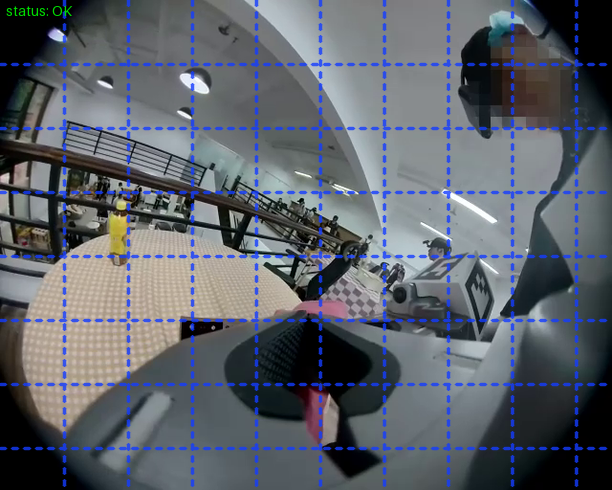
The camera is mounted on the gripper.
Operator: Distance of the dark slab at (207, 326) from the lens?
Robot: Around 0.27 metres.
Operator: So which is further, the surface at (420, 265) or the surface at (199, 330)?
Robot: The surface at (420, 265).
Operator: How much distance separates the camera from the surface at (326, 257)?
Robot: Around 2.11 metres.
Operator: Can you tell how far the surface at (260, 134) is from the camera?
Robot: Around 6.19 metres.
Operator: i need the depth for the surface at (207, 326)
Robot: Around 0.27 metres.
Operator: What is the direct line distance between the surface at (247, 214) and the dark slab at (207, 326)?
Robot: Around 1.05 metres.
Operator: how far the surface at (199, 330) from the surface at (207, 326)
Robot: Around 0.02 metres.
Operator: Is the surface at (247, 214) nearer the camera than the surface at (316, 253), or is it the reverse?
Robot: The surface at (247, 214).
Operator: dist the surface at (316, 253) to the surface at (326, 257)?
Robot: Around 0.18 metres.
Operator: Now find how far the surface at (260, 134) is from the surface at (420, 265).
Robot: Around 9.92 metres.
